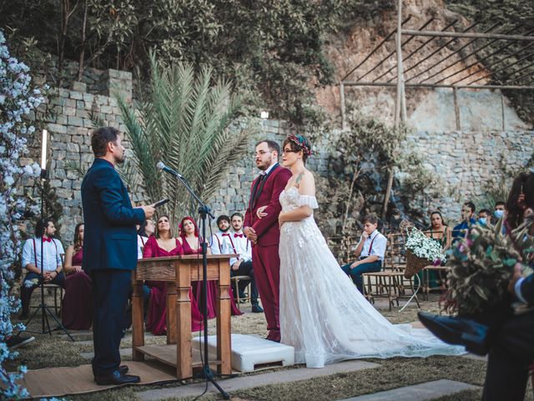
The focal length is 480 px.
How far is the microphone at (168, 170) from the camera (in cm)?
317.0
